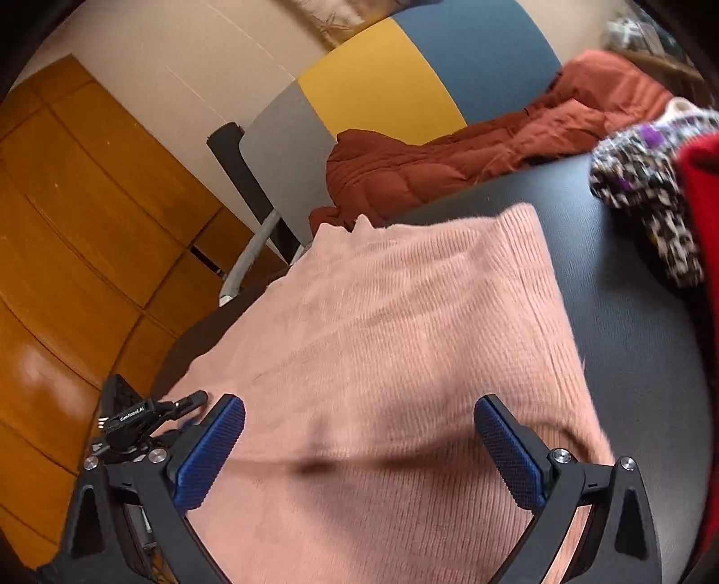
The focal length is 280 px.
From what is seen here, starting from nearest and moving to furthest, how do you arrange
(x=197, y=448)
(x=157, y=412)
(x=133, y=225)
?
1. (x=197, y=448)
2. (x=157, y=412)
3. (x=133, y=225)

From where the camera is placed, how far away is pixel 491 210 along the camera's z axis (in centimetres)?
24.8

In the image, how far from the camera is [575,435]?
8.9cm

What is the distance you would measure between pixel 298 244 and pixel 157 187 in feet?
2.743

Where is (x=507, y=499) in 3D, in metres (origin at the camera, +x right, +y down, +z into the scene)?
(0.074, 0.092, 0.101)

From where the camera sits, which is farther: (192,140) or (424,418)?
(192,140)

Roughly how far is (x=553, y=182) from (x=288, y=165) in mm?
864

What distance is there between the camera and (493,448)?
8.8 centimetres

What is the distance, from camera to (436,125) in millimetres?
610

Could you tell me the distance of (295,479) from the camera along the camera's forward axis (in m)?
0.187

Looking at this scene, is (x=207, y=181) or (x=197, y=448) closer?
(x=197, y=448)

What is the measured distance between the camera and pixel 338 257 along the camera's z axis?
1.132 ft

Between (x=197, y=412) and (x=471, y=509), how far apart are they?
313 mm

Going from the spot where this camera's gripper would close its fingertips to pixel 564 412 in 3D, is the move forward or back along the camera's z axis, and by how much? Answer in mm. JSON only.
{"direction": "back", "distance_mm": 33}

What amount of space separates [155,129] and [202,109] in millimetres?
373

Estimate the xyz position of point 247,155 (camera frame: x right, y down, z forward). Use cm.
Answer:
(-43.0, -61.5, 88.1)

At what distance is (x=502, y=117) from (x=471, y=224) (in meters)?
0.558

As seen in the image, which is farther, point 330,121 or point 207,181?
point 207,181

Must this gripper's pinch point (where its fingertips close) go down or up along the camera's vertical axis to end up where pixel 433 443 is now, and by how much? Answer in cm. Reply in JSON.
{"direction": "down", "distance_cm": 3.8}

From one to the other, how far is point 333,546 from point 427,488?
78 millimetres

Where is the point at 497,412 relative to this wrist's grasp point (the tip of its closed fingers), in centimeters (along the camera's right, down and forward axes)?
(5.0, 0.0, -4.0)

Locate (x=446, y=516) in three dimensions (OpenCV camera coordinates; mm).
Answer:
(47, 109, 115)

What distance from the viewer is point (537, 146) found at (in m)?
0.242

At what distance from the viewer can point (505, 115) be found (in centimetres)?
49.5

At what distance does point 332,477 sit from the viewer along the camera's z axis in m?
0.172

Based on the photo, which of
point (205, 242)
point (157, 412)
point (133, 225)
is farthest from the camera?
point (205, 242)

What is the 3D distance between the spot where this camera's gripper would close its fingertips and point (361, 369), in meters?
0.085
